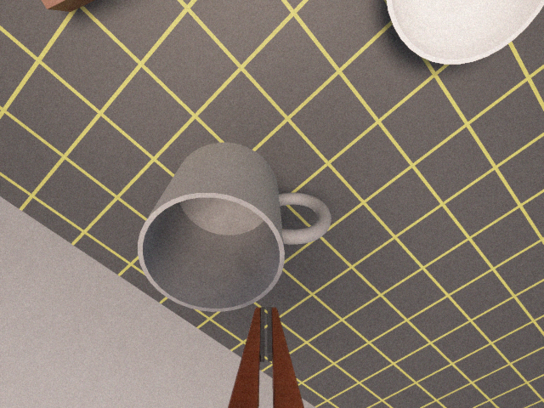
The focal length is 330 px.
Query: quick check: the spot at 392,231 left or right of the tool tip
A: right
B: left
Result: A
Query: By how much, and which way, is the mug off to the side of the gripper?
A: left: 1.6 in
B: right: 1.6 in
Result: A
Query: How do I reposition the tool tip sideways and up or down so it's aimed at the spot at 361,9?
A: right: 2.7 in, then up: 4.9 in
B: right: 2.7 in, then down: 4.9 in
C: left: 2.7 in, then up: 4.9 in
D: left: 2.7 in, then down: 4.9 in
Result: A
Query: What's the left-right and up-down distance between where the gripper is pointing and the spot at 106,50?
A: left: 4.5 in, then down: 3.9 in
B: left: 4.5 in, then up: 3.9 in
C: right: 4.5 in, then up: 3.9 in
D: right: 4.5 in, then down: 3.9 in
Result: B
